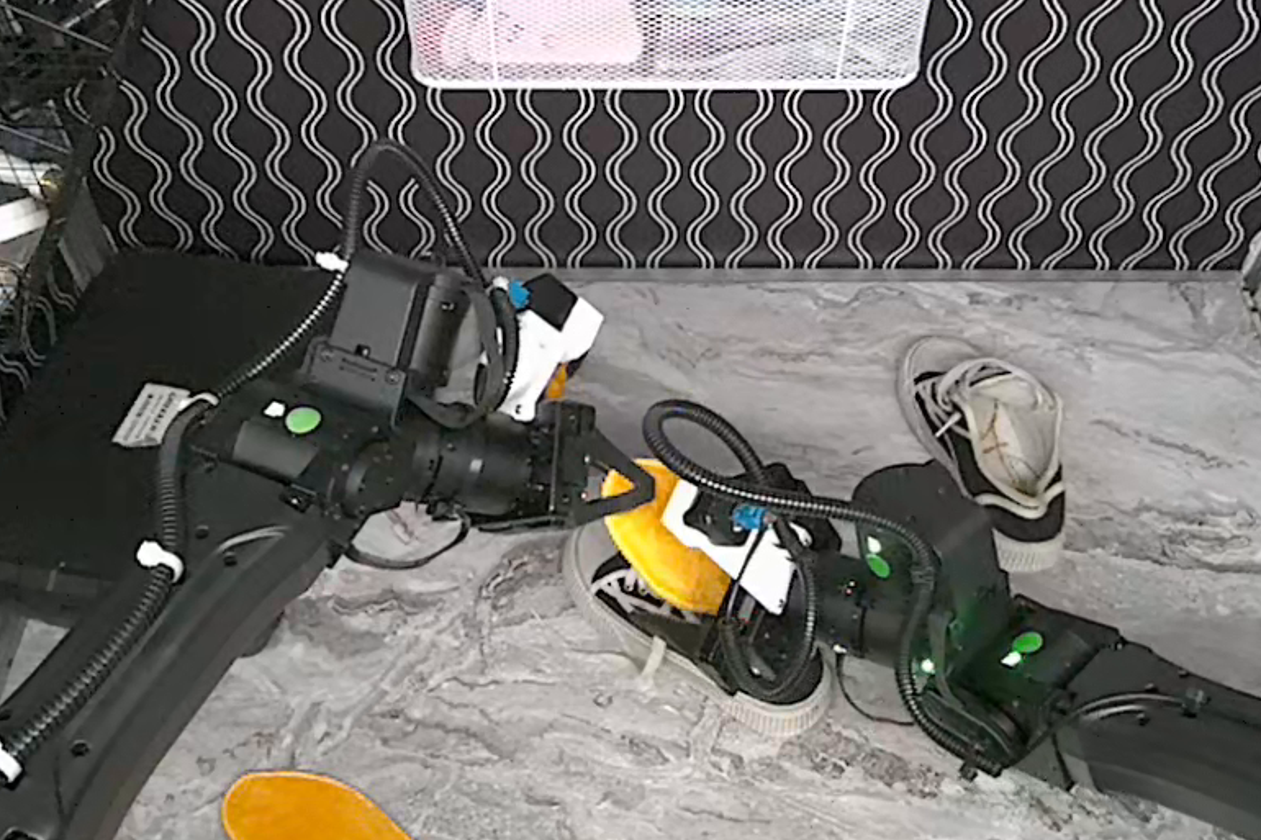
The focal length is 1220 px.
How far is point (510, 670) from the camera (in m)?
0.966
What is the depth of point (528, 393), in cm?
68.5
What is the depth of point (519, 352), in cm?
66.0
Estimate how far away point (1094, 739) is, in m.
0.576
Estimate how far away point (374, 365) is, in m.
0.602
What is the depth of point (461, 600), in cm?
100.1
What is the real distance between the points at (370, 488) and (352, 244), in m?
0.128
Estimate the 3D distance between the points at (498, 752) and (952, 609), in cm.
42.2
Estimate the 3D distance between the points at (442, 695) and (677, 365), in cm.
38.7
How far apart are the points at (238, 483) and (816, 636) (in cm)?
33.9
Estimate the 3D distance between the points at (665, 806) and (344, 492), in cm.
45.1
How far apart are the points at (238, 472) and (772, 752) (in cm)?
52.9
